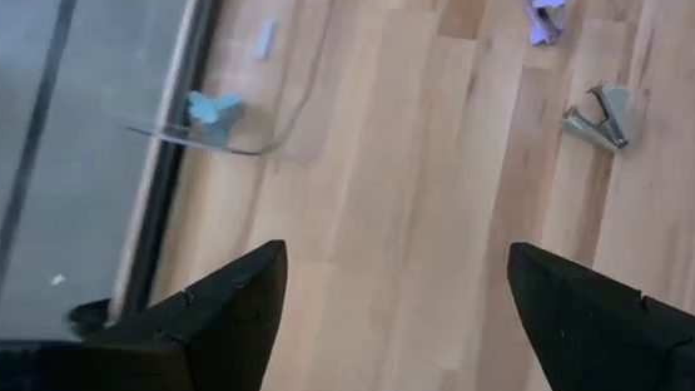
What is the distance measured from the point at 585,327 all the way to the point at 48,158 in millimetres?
1942

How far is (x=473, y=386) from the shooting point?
34.4cm

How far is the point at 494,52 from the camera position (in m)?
0.37

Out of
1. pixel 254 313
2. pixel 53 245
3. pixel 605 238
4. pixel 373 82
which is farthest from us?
pixel 53 245

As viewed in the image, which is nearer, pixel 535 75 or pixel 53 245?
pixel 535 75

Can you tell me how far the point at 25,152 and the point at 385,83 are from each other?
5.890ft

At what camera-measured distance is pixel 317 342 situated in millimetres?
384

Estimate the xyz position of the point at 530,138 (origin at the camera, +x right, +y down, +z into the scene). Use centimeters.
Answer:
(16.2, -5.0, 35.1)

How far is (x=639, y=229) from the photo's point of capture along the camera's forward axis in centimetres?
32.1

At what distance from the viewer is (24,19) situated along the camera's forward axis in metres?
1.70

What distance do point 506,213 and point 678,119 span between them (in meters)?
0.16

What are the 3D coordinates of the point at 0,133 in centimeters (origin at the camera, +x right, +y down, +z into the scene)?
(-139.0, -24.9, 167.3)

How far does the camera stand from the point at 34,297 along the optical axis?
1543mm

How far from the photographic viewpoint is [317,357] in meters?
0.38

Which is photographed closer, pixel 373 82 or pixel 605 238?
pixel 605 238

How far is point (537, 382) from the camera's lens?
1.085ft

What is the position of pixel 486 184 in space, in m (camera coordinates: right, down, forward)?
(0.124, -0.010, 0.357)

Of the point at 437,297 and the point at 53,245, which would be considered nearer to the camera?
the point at 437,297

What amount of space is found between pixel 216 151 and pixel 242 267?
1.205 feet

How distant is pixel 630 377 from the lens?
0.06m

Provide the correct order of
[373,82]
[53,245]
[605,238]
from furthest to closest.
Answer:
[53,245]
[373,82]
[605,238]

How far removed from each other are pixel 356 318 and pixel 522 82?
264 mm

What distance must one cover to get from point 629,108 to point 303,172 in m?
0.30
